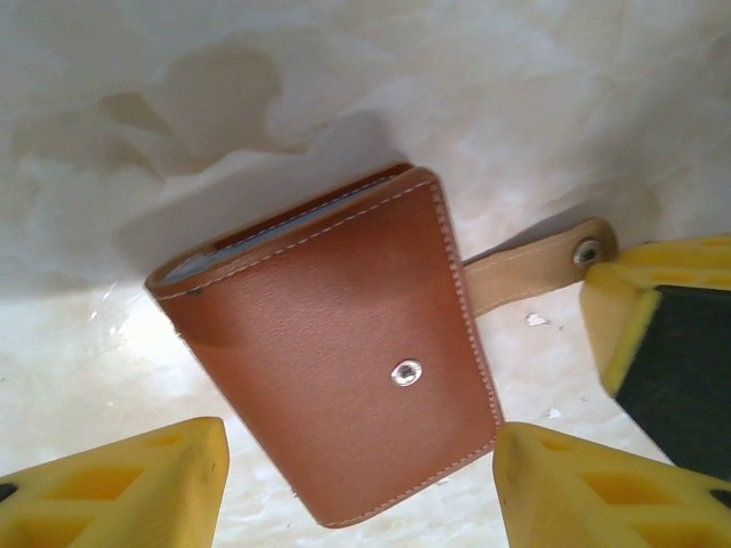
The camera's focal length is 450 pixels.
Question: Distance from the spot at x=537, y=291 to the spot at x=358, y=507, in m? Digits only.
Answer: 0.093

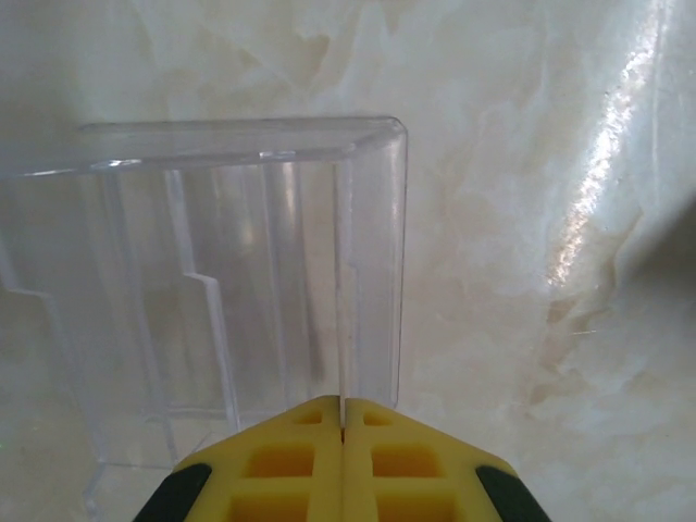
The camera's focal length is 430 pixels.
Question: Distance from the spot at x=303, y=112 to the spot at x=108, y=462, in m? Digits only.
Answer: 0.163

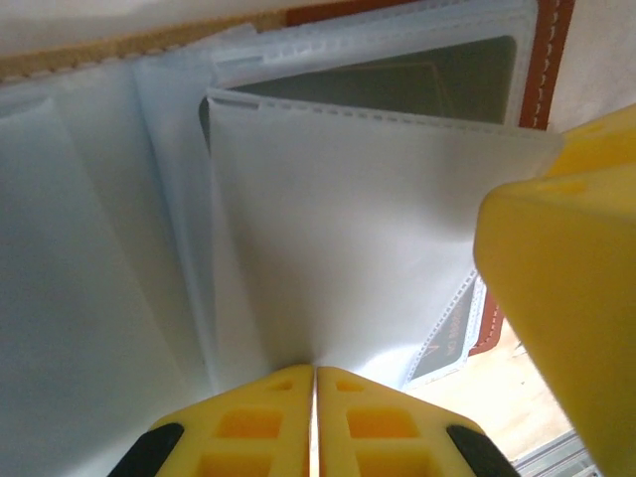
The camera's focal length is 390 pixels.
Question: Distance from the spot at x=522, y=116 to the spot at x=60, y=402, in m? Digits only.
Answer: 0.110

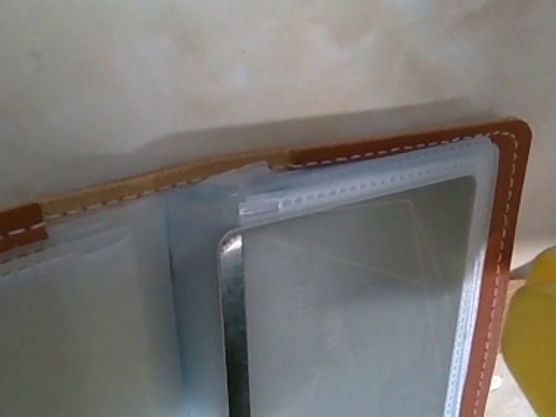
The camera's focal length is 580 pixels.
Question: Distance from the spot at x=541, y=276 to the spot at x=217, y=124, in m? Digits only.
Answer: 0.075

